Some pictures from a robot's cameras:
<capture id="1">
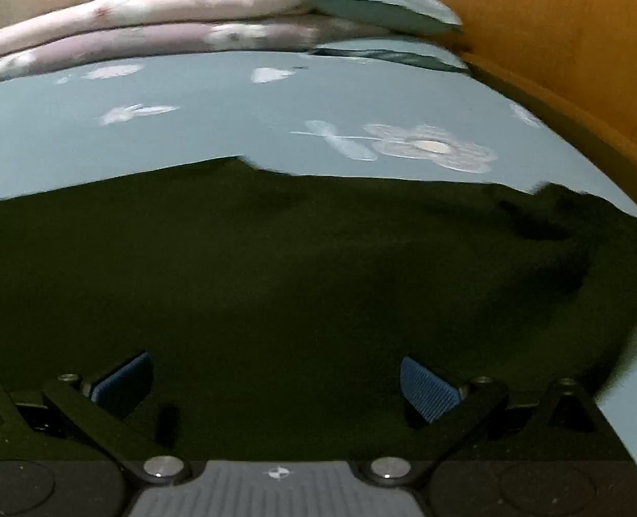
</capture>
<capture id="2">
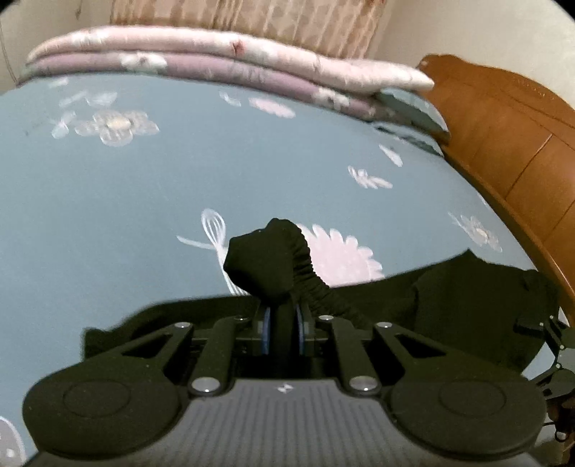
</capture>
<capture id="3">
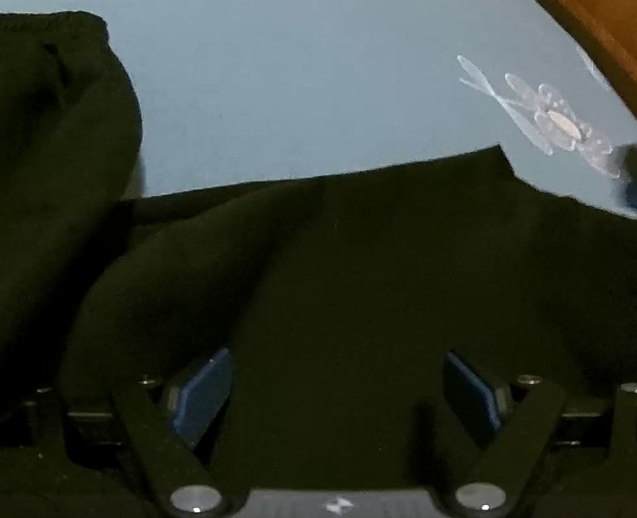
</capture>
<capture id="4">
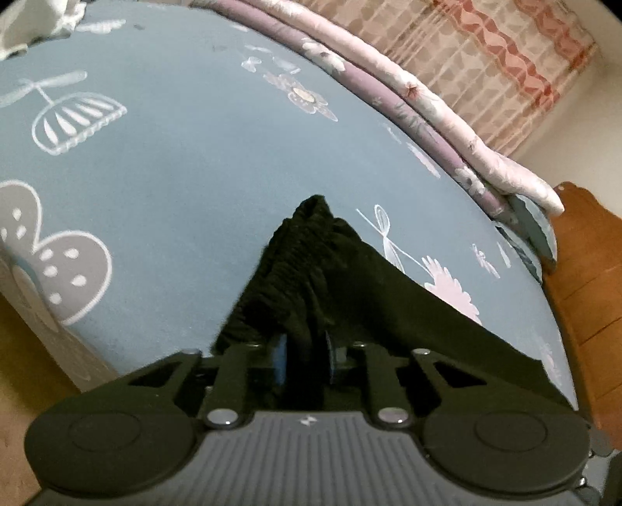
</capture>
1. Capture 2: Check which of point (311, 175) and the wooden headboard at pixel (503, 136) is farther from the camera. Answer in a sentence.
Comparing how far point (311, 175) and the wooden headboard at pixel (503, 136) are from the camera, the farther is the wooden headboard at pixel (503, 136).
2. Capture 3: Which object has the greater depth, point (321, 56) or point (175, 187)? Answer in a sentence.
Of point (321, 56) and point (175, 187), the one sitting further away is point (321, 56).
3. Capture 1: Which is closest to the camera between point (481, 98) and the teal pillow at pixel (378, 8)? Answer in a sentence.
Looking at point (481, 98) and the teal pillow at pixel (378, 8), the camera sits closer to point (481, 98).
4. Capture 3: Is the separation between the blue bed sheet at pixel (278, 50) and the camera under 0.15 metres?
No.
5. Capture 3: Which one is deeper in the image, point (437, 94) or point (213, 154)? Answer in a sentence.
Between point (213, 154) and point (437, 94), the one lying at greater depth is point (437, 94).
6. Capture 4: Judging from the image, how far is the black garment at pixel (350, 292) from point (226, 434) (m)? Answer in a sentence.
Taking depth into account, the black garment at pixel (350, 292) and point (226, 434) are 0.138 metres apart.
